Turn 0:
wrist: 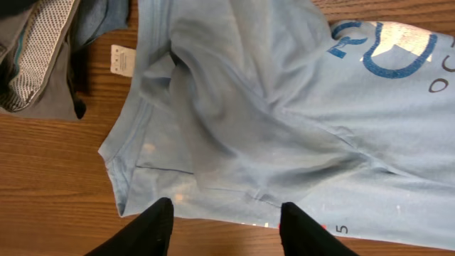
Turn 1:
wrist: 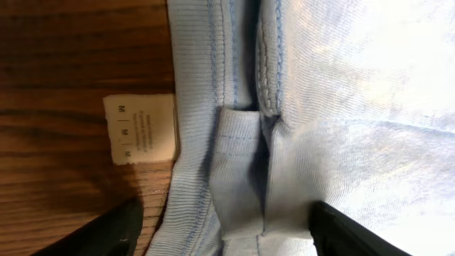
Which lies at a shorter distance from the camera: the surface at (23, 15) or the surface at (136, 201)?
The surface at (23, 15).
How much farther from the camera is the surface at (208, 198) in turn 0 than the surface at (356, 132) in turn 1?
18.3 centimeters.
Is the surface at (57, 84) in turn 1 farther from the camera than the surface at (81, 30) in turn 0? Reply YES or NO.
NO.
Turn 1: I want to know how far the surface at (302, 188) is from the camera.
8.7 centimeters.
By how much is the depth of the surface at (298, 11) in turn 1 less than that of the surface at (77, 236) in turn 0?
24.8 centimeters.
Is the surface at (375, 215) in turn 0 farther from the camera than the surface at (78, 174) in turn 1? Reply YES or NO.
YES.
